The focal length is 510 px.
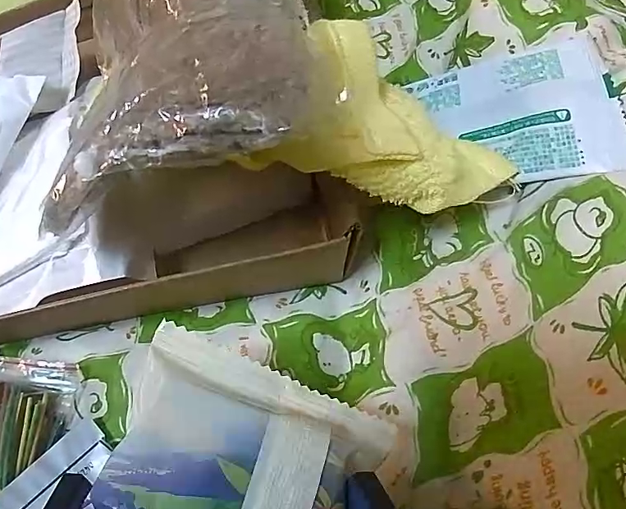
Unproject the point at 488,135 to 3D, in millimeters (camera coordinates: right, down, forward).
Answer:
(68, -48, 185)

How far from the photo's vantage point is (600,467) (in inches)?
3.57

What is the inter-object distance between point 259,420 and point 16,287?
12.2 centimetres

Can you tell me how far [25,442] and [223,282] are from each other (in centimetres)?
8.7

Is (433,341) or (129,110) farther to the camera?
(433,341)

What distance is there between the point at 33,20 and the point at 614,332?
289 mm

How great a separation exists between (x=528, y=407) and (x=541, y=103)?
0.379 feet

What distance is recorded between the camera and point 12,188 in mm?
191

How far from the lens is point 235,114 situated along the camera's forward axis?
0.117 meters

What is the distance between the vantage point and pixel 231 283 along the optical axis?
17.5 centimetres

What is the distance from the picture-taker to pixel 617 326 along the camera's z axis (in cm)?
11.2

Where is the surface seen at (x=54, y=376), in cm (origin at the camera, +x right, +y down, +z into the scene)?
(-9.0, 4.1, 15.7)

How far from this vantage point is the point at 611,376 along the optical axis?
10.5 cm

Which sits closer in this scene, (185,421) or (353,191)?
(185,421)

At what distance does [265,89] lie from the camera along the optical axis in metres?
0.120

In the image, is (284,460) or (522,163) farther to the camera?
(522,163)

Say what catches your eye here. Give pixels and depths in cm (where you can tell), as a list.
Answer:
- green-and-white quilt [623, 366]: 10.4 cm
- yellow cloth [385, 128]: 15.8 cm
- green-printed packet [524, 112]: 17.7 cm
- flat white packet [32, 497]
- cardboard tray [48, 317]: 16.3 cm

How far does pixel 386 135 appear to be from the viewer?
156 millimetres
